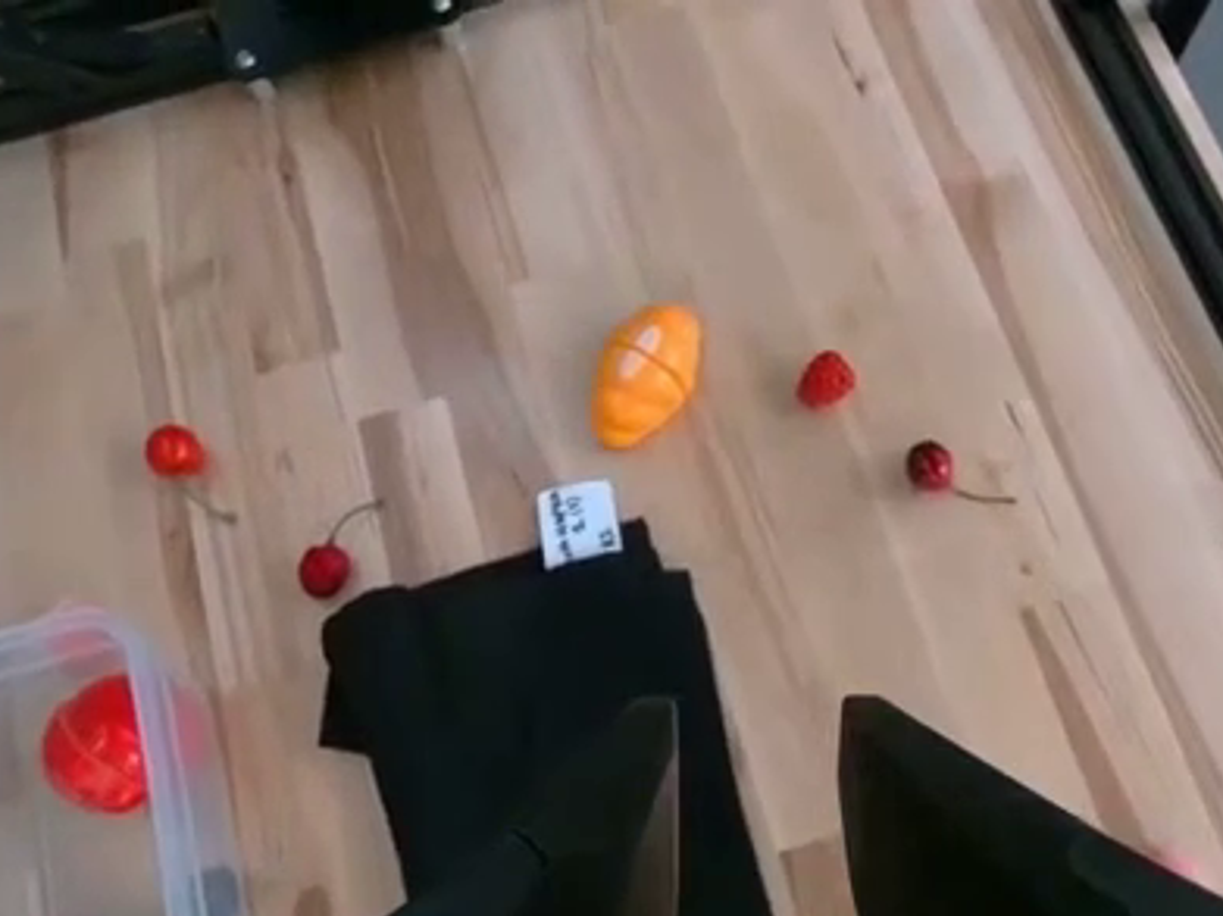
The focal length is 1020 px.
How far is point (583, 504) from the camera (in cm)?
47.0
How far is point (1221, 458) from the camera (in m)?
0.463
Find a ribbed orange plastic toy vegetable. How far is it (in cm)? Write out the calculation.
Location: (649, 361)
Opposite edges: (632, 446), (660, 308)
Apparent size = sqrt((660 - 632)**2 + (446 - 308)**2) = 141 px
Physical size ~ 6.4 cm
Distance = focal length * physical size / apparent size = 1020 * 6.4 / 141 = 46.3 cm
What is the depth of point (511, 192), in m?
0.520
